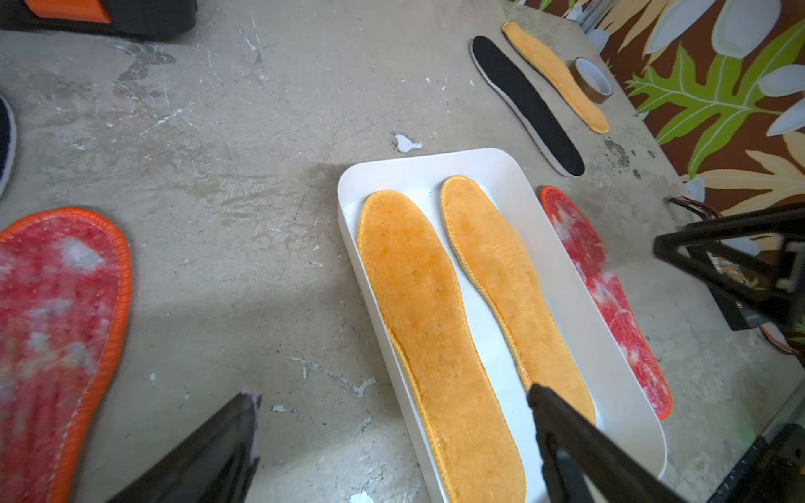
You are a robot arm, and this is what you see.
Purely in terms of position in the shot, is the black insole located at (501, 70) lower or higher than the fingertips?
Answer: higher
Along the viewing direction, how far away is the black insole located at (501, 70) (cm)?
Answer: 40.4 centimetres
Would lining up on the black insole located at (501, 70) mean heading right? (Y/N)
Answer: Y
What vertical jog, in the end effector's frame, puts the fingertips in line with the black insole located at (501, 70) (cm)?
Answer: up by 11.7 centimetres
